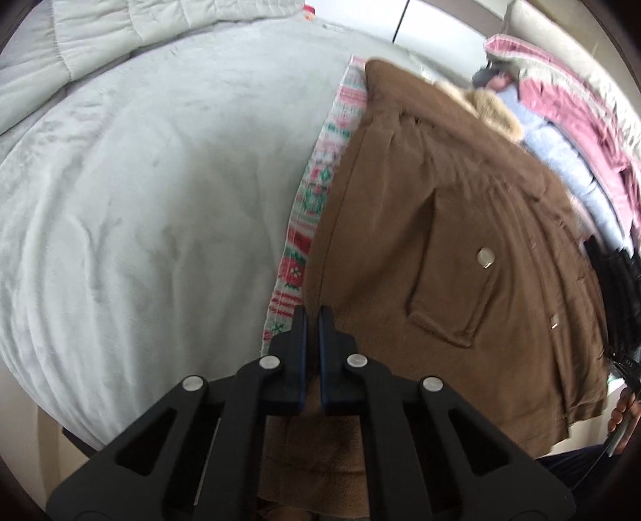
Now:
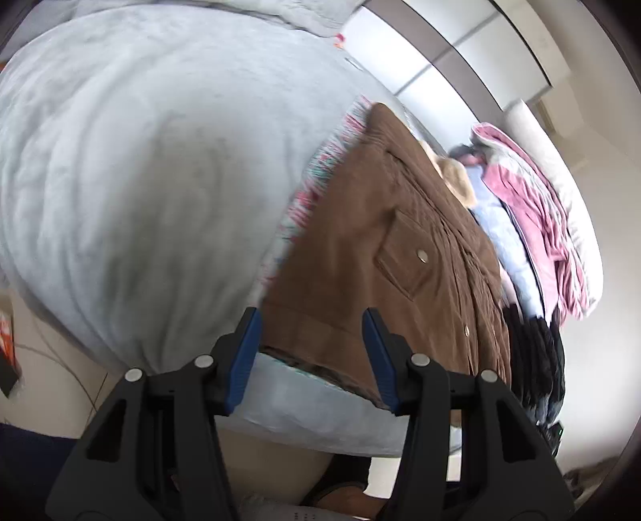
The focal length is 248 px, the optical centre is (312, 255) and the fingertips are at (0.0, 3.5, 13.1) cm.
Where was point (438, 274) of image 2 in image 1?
[510, 270]
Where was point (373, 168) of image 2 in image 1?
[385, 157]
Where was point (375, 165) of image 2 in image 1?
[388, 149]
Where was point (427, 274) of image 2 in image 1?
[496, 282]
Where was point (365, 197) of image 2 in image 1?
[382, 208]
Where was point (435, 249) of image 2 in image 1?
[499, 232]
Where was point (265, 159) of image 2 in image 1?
[227, 227]
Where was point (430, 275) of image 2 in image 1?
[499, 281]
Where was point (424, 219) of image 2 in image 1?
[475, 189]
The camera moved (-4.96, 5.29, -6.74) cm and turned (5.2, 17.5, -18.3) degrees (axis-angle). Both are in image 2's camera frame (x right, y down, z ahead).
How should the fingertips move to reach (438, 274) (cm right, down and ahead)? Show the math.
In image 1: (510, 270)
Lens distortion: too large to triangulate
Estimated depth ≈ 25.8 cm
Right of the camera ≈ 14.5 cm
Down from the camera ≈ 2.2 cm
Offset = (right, down, depth) - fingertips = (14.5, 2.2, 25.8) - (0.0, 3.5, 13.1) = (14.5, -1.3, 12.7) cm
Between the fingers? no
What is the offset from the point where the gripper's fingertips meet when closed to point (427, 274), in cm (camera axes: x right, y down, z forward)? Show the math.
In image 1: (496, 282)
Lens distortion: too large to triangulate
Estimated depth ≈ 24.3 cm
Right of the camera ≈ 12.3 cm
Down from the camera ≈ 2.0 cm
Offset = (right, down, depth) - fingertips = (12.3, 2.0, 24.3) - (0.0, 3.5, 13.1) = (12.3, -1.5, 11.2) cm
Between the fingers? no
